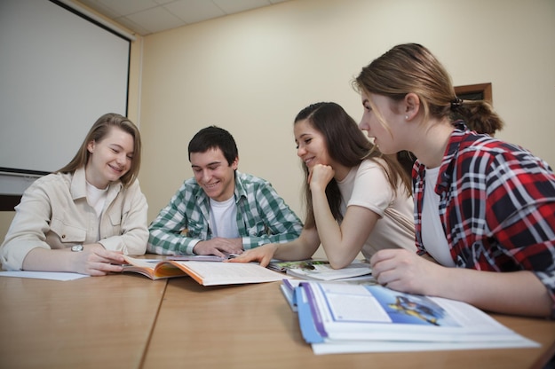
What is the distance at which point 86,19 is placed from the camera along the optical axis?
9.31ft

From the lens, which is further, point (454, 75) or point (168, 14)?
point (168, 14)

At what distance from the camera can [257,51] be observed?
2885mm

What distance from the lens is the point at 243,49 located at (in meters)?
2.94

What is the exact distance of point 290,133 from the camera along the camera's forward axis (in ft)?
8.87

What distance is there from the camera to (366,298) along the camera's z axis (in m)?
0.55

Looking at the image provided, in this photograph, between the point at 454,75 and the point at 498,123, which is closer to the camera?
the point at 498,123

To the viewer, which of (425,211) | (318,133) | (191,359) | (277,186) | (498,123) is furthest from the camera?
(277,186)

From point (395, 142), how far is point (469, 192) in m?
0.28

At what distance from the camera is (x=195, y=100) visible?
3.11 meters

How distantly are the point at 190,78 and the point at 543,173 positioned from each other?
121 inches

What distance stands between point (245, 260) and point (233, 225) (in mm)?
678

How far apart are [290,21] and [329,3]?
354 mm

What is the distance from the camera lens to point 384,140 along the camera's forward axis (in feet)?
2.95

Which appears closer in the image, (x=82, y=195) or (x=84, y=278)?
(x=84, y=278)

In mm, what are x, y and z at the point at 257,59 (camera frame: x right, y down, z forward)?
(-186, -1139, 2883)

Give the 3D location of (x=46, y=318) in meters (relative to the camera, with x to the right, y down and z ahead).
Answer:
(-0.38, 0.22, 0.52)

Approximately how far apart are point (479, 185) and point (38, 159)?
9.89 ft

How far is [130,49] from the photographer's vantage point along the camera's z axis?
324cm

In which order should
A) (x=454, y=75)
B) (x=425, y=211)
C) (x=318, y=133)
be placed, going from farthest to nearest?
(x=454, y=75)
(x=318, y=133)
(x=425, y=211)

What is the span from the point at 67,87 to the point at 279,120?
6.05ft

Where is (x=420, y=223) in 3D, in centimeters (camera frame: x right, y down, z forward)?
(40, 11, 87)

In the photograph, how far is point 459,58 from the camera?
2205 mm
